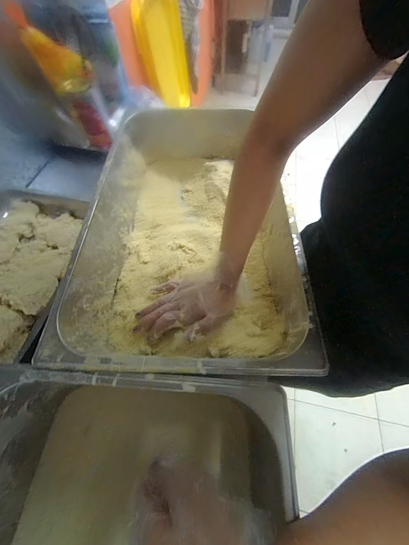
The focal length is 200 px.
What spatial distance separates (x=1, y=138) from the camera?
0.47m

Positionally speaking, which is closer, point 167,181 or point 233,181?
point 233,181

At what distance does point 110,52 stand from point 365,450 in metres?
1.77

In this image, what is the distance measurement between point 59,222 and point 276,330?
511 mm

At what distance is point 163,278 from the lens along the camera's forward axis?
1.289 ft

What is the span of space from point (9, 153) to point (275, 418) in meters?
0.76

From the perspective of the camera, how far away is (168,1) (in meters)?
0.71

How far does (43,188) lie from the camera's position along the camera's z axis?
56.6 centimetres

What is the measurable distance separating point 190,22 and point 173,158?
2.784 feet

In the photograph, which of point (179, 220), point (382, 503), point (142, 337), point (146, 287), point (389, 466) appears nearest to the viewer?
point (382, 503)

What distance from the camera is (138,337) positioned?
322mm

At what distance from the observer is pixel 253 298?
0.35 m

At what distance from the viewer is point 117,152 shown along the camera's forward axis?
395 millimetres

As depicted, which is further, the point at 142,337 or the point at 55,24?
the point at 55,24

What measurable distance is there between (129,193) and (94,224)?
0.15 metres

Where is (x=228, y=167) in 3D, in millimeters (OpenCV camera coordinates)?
(55, -241, 461)

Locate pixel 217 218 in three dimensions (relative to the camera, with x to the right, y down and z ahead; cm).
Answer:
(3.0, -12.7, 46.8)

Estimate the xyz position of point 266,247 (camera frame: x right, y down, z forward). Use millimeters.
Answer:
(118, -47, 384)

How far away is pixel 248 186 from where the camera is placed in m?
0.28

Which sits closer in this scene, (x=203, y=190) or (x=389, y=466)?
(x=389, y=466)

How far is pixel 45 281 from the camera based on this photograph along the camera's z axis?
0.38m

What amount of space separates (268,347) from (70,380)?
23.5 centimetres

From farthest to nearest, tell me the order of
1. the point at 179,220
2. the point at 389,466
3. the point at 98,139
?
the point at 98,139
the point at 179,220
the point at 389,466
